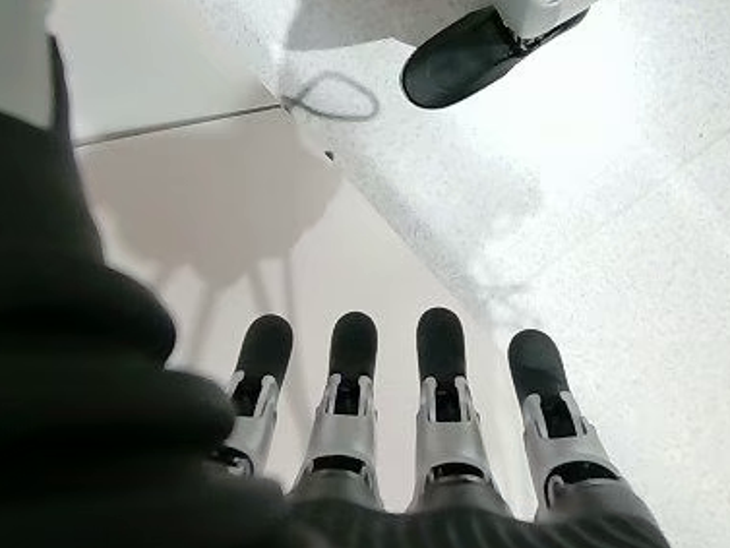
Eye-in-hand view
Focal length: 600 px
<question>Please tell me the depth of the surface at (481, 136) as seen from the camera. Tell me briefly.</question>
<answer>561 mm.</answer>
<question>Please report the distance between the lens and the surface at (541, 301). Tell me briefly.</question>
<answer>I'd estimate 611 mm.</answer>
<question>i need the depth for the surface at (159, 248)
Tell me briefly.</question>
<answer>That's 214 mm.</answer>
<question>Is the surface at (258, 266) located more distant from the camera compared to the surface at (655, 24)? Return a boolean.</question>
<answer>false</answer>
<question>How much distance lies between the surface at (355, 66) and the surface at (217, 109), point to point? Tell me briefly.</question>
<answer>Close to 218 mm.</answer>
